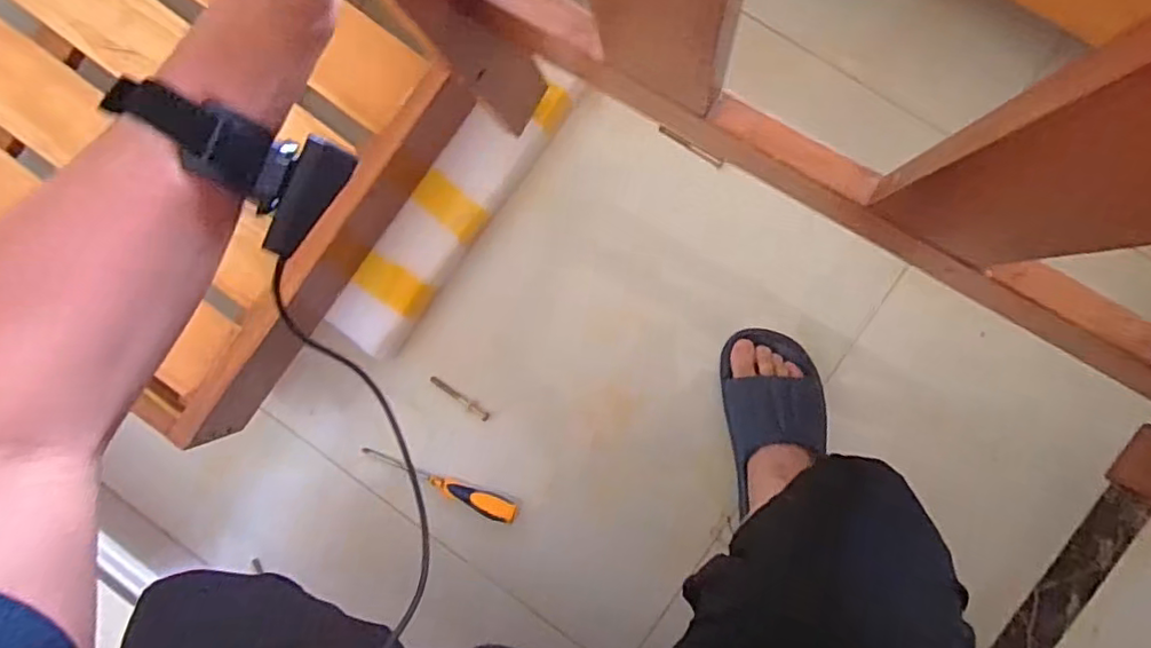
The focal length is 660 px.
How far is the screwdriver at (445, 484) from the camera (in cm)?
86.0
